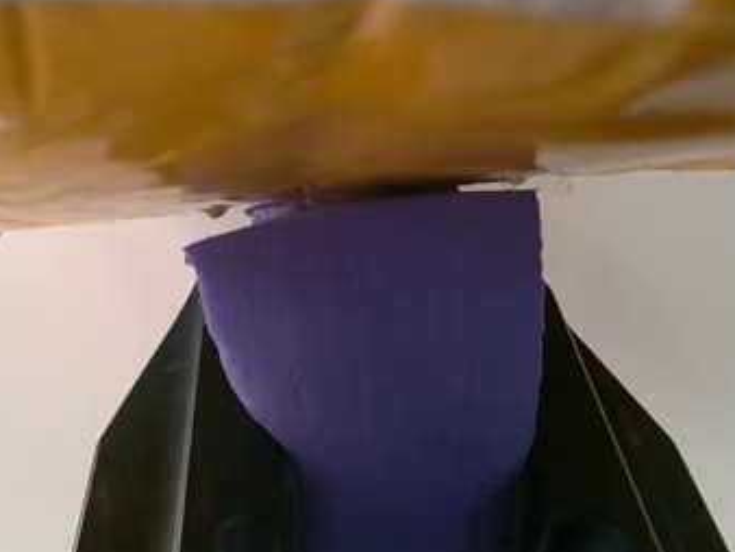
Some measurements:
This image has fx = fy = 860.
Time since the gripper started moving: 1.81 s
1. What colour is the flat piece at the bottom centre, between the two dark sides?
Purple
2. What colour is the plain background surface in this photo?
White
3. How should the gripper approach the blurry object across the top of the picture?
Slowly, with light contact
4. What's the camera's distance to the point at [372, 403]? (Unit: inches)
2.6 inches
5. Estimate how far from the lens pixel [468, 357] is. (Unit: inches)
2.6 inches
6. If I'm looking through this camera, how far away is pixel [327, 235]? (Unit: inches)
2.5 inches
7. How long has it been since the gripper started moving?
1.81 s
